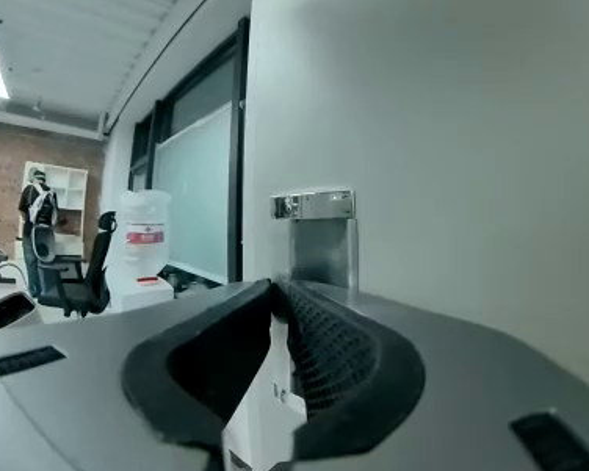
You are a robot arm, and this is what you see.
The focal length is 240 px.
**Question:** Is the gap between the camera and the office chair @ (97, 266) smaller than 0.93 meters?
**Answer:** No

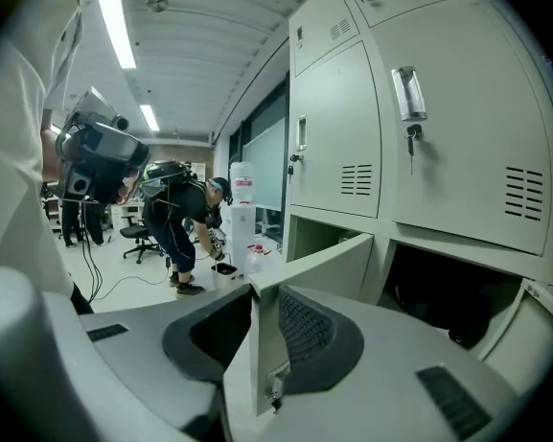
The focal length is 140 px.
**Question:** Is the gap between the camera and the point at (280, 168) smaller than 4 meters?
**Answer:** Yes

